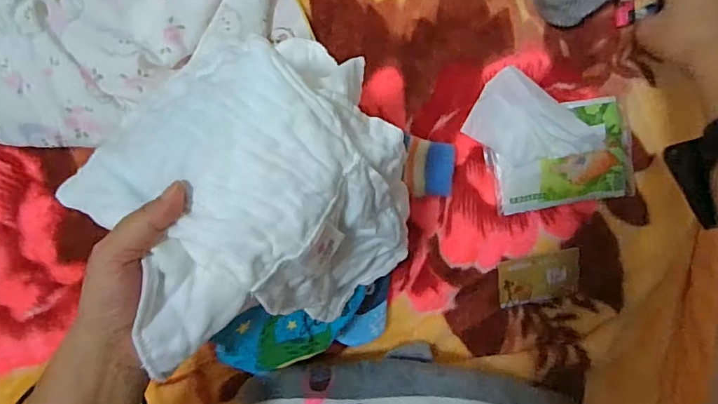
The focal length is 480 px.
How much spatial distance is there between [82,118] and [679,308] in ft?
2.134

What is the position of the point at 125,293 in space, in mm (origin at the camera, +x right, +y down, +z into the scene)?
(-130, 51, 268)

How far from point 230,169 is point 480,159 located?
0.286 metres

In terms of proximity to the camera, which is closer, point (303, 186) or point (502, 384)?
point (303, 186)

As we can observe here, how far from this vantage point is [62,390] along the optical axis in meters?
0.285

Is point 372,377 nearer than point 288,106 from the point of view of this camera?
No

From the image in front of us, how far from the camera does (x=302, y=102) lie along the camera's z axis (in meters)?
0.289

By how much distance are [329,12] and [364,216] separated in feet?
0.778

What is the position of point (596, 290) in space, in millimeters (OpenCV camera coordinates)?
(251, 93, 512)

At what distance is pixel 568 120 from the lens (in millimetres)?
459

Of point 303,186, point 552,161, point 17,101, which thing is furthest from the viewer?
point 552,161

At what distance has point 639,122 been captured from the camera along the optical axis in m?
0.497

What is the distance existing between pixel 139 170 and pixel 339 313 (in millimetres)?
203

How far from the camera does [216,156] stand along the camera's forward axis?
0.282m

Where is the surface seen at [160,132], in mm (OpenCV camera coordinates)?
(-121, -42, 293)

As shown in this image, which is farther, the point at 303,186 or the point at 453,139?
the point at 453,139

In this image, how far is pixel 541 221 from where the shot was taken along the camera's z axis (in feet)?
1.626

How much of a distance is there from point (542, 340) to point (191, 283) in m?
0.390

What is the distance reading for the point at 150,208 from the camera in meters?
0.270

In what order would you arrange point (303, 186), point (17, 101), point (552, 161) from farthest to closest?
point (552, 161) > point (17, 101) > point (303, 186)

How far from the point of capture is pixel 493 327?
0.513 m

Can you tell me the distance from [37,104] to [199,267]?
25.2 centimetres

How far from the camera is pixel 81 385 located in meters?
0.285
